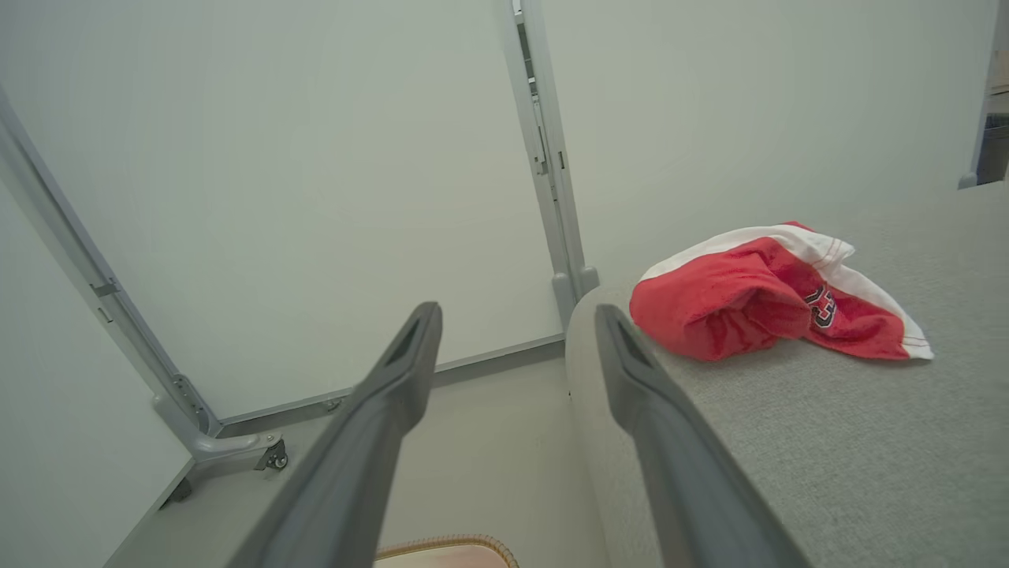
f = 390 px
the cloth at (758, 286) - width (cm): 9.2
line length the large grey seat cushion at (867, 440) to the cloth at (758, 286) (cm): 11.4
